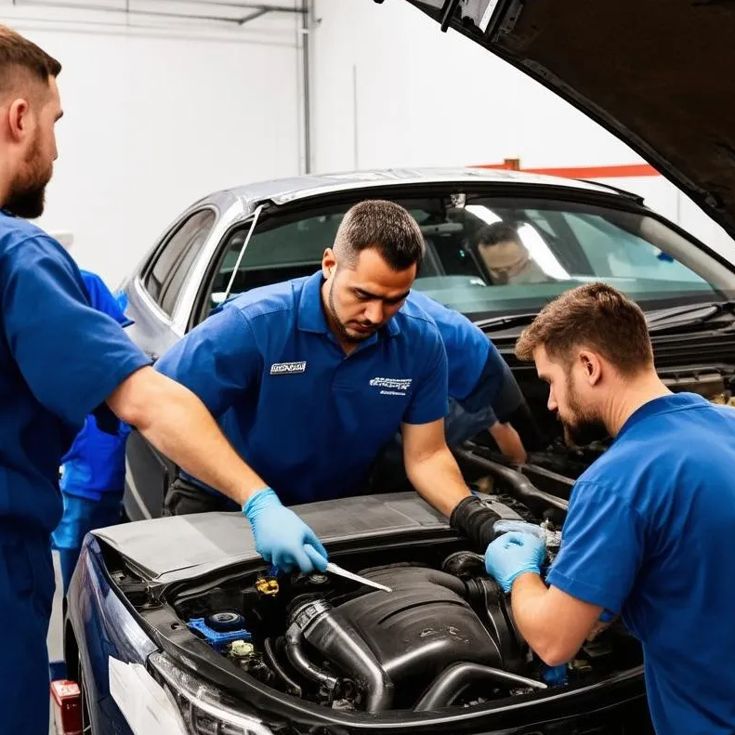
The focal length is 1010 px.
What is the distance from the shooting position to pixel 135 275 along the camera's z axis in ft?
14.7

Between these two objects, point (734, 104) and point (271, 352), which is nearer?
point (734, 104)

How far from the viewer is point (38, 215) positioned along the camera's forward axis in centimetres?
193

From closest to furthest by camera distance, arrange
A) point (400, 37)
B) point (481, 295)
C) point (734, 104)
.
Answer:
1. point (734, 104)
2. point (481, 295)
3. point (400, 37)

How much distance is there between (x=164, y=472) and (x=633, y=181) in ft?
14.4

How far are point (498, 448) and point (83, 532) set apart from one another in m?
1.43

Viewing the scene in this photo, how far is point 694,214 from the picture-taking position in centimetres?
607

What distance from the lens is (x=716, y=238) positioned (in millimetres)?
6005

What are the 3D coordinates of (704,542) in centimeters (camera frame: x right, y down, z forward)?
(45, 23, 136)

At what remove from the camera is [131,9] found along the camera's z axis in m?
9.65

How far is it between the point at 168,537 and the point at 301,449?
1.71 feet

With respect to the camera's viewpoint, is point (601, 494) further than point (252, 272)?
No

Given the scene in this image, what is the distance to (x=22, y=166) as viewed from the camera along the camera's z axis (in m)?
1.80

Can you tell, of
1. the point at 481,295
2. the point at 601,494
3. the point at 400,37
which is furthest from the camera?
the point at 400,37

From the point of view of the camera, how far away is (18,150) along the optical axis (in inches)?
70.4

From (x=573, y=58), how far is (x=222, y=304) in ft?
4.49

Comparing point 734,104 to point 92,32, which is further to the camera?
point 92,32

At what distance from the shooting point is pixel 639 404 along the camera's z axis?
60.9 inches

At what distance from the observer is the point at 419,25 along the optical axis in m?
8.51

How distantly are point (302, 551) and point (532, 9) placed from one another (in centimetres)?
112

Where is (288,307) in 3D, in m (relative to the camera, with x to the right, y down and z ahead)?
(-0.21, -0.16, 2.63)

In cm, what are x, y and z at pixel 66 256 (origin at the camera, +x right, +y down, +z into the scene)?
(-53, -19, 177)

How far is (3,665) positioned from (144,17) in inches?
355
